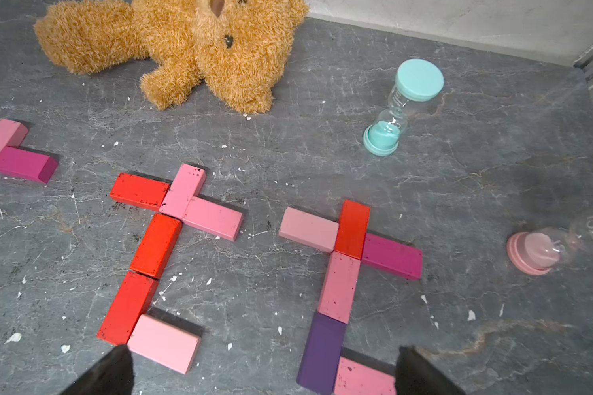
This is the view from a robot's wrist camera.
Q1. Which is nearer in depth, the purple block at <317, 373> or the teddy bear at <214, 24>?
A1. purple block

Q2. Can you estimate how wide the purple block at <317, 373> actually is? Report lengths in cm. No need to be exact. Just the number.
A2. 3

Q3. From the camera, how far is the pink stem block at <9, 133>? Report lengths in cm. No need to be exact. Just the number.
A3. 32

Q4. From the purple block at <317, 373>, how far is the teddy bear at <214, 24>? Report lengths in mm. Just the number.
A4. 338

